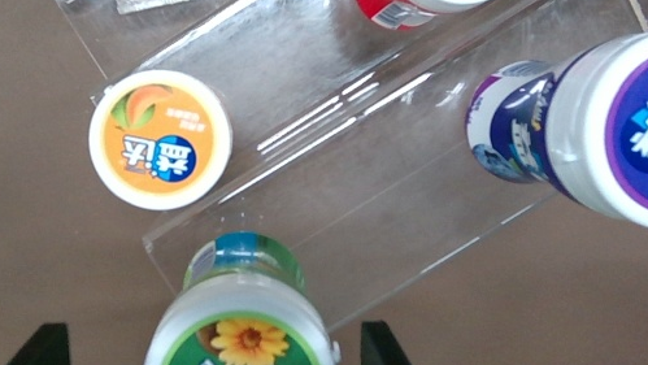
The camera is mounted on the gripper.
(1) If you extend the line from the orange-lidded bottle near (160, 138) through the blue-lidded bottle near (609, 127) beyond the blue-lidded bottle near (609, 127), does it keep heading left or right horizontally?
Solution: right
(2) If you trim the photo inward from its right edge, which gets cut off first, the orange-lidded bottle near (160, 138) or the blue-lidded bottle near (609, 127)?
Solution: the blue-lidded bottle
